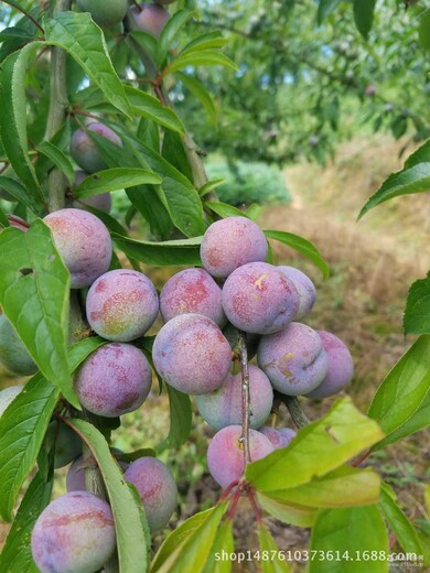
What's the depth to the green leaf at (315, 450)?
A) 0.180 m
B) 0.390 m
B
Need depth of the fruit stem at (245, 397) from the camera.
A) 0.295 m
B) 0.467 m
B
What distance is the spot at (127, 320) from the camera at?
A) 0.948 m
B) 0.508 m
B
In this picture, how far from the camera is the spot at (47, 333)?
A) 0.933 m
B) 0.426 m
B
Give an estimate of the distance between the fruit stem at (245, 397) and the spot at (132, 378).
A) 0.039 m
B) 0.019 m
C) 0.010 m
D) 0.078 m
D
